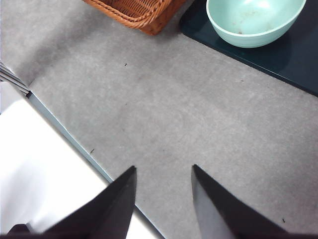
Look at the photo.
- the bowl seen at (254,19) depth along approach from the fingertips (millimeters): 265
- the bowl seen at (254,19) L-R distance from jaws (millimeters; positive means right): +137
- fingers-to-bowl seen at (254,19) vertical offset, gripper frame (millimeters; use signs: + is up): +88
